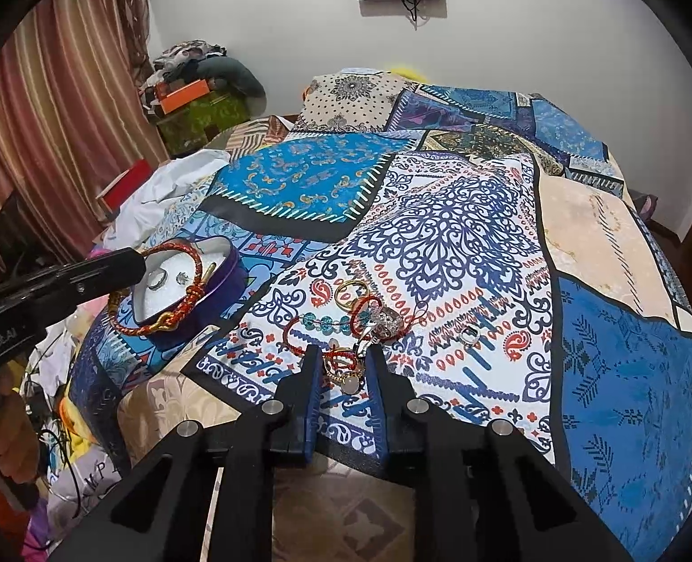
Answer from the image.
1. Please estimate how far point (439,362) lies from point (187,122). [centimeters]
I get 170.5 cm.
2. Length of the straight line joining point (295,310) and point (570,371), in centimeters?
Best guess: 14.9 cm.
3. Under 10 cm from the camera, point (228,453)? Return a boolean.
true
4. Let me check the distance from point (332,164) to point (377,319). [centimeters]
Approximately 23.3 cm.
5. distance from camera to point (377,319), in centimeters?
Looks like 13.5 cm.
6. How far does the camera sit from point (332,164), in centimeters?
Depth: 30.5 cm.
7. In terms of distance from the camera, does point (439,362) exceed point (187,122)? Return a boolean.
false
8. How far from the camera would you say point (295,310) is, in centimeters?
14.9 cm.
